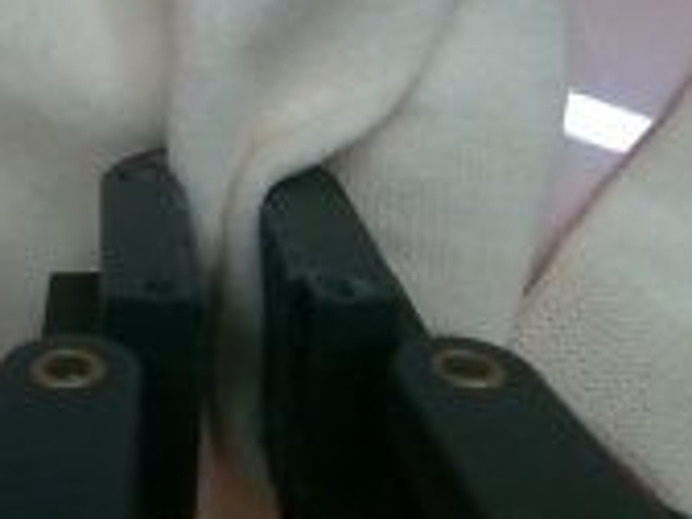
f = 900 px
**Question:** Compared with the spot at pixel x=154, y=302, is the spot at pixel x=488, y=154 farther from the camera? Write 1 for yes and 0 for no.
**Answer:** 1

**Question:** If I drew a straight line from the spot at pixel x=154, y=302 to the spot at pixel x=418, y=265, how long would it be? (in metres) Just the number.
**Answer:** 0.032

**Question:** What is the depth value of the spot at pixel x=418, y=265? (in metres) Just the number.
**Answer:** 0.097

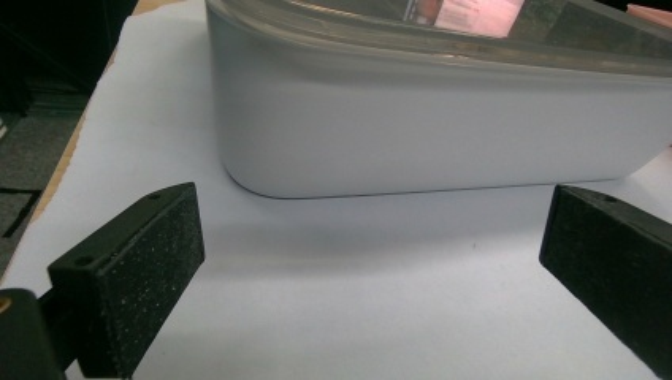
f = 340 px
**Question:** Compared with the spot at pixel x=614, y=225, is the spot at pixel x=534, y=49 farther from the camera? Write 1 for yes and 0 for no.
**Answer:** 1

**Question:** If I drew a straight line from the spot at pixel x=176, y=178 to the spot at pixel x=534, y=49, how long would it be? (in metres) Just the number.
**Answer:** 0.163

**Question:** What is the depth value of the spot at pixel x=579, y=67? (in metres) Just the number.
**Answer:** 0.142

